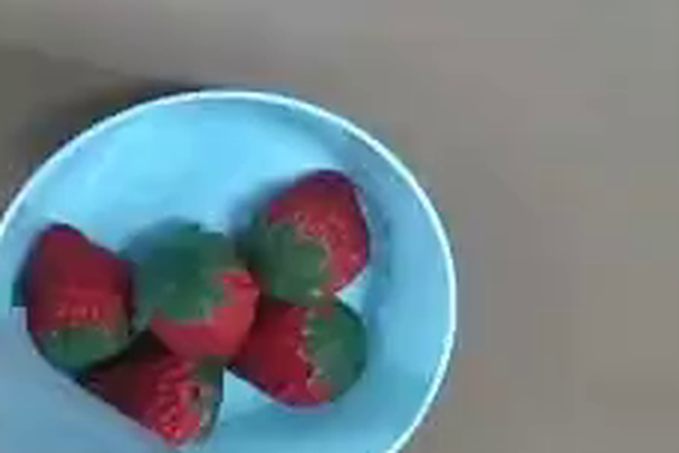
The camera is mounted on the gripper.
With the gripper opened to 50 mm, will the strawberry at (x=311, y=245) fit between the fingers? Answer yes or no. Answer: yes
